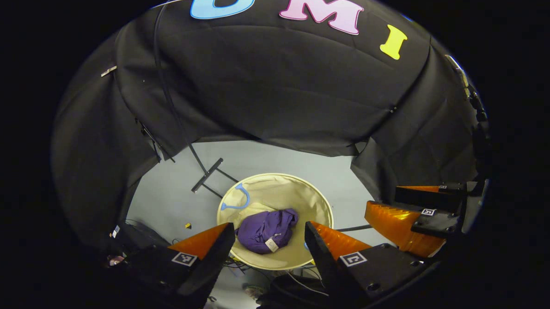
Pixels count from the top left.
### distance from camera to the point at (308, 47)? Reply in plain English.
Estimated at 45.9cm.

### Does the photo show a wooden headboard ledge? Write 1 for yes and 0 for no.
0

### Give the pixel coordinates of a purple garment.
(266, 230)

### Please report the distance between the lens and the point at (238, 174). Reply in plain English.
I'd say 86.6cm.

